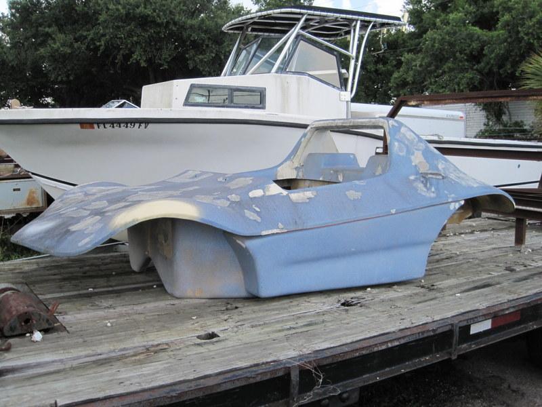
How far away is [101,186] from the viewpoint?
3785 millimetres

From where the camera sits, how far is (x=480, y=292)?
2980 millimetres

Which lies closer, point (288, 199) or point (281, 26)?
point (288, 199)

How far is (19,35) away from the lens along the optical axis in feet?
63.9

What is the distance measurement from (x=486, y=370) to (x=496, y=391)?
0.32 metres

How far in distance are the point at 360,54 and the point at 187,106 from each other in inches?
119

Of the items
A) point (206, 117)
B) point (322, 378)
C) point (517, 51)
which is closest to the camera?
point (322, 378)

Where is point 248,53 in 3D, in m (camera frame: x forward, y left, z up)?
(7.41, 0.31, 2.08)

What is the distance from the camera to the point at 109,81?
21.1 m

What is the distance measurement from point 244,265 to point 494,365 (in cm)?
198

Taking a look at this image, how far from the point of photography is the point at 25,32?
19.3 metres

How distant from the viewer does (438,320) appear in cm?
247

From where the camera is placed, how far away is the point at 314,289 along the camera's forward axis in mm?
2949

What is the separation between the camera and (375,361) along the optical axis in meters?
2.21

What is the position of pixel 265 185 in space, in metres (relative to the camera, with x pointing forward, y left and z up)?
(2.90, 0.03, 0.10)

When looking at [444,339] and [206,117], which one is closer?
[444,339]

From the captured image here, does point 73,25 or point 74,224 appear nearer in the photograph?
point 74,224

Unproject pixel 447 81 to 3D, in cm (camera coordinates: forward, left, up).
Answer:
(1605, -529, 365)

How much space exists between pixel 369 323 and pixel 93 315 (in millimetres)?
1323

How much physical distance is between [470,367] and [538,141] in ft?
24.1

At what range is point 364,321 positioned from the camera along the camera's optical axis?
2.51 meters

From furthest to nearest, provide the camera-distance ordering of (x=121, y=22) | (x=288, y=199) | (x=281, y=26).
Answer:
1. (x=121, y=22)
2. (x=281, y=26)
3. (x=288, y=199)

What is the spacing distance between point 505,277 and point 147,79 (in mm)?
19543
